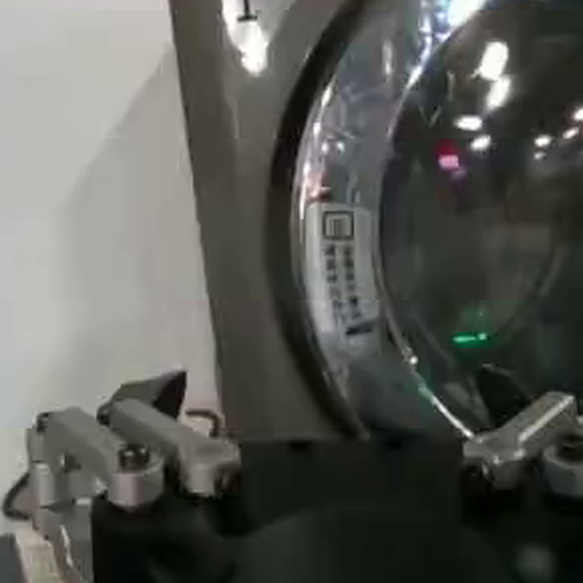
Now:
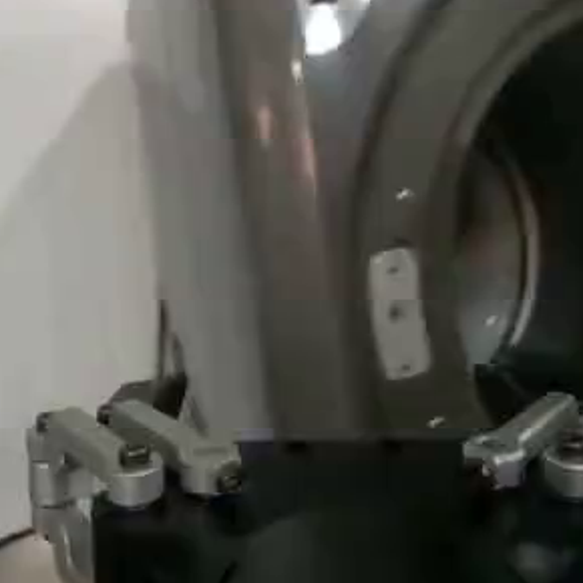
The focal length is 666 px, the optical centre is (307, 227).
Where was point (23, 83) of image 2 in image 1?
[107, 52]
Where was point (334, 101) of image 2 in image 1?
[257, 101]
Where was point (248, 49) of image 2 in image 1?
[193, 59]
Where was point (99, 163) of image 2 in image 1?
[173, 121]
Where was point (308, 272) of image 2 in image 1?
[237, 228]
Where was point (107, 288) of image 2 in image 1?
[180, 230]
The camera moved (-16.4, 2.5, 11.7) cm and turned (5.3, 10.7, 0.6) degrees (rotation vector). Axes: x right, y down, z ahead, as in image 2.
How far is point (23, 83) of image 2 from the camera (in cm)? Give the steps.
Same point in image 1: (107, 52)
Lens distortion: small
Corrected for the turn = (107, 52) rotated by (-5.3, -10.7, -0.6) degrees = (-34, 109)
Parallax in x = -34 - 23 = -57 px
Pixels from centre = -34 - 307 = -341 px
Depth = (focal length × move right - pixels from centre × move ahead) / parallax = (666 × (-16.4) - (-341) × 11.7) / (-57) = (-10922.4 - (-3989.7)) / (-57) = -6932.7 / (-57) = 121.6 cm
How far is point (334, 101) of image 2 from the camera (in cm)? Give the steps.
Same point in image 1: (257, 101)
Lens distortion: small
Corrected for the turn = (257, 101) rotated by (-5.3, -10.7, -0.6) degrees = (129, 162)
Parallax in x = 129 - 334 = -205 px
Pixels from centre = 129 - 307 = -178 px
Depth = (focal length × move right - pixels from centre × move ahead) / parallax = (666 × (-16.4) - (-178) × 11.7) / (-205) = (-10922.4 - (-2082.6)) / (-205) = -8839.8 / (-205) = 43.1 cm
